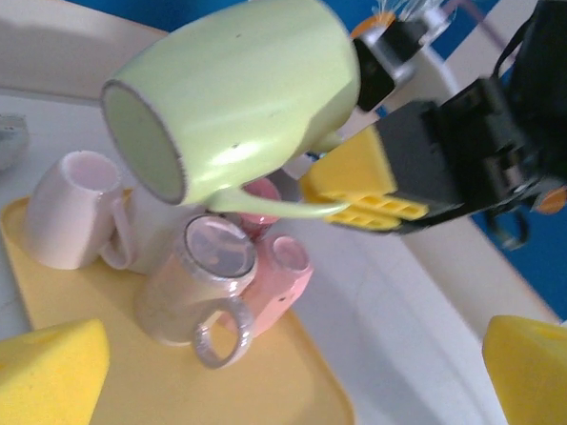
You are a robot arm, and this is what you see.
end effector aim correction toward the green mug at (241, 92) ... left 0.021 m; up 0.045 m
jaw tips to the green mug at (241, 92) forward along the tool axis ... 0.082 m
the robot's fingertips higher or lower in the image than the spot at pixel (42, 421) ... higher
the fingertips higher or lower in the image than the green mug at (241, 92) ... lower
